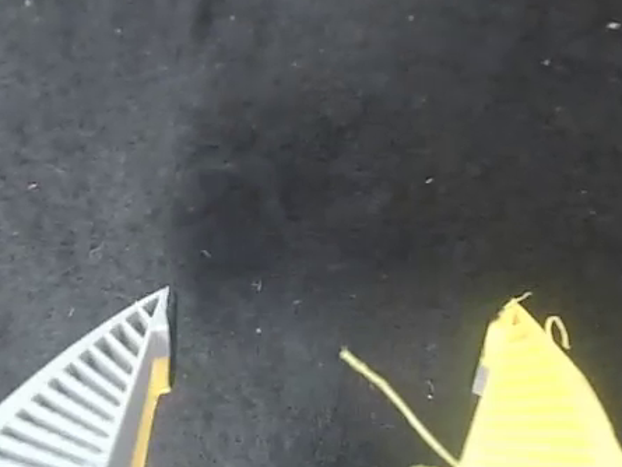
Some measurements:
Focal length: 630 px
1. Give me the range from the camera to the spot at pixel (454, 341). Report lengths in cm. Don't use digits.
Fifteen centimetres
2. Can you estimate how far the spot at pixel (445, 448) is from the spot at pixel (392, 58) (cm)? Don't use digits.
Nine centimetres
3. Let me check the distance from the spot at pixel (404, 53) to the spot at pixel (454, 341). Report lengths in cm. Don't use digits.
Six centimetres
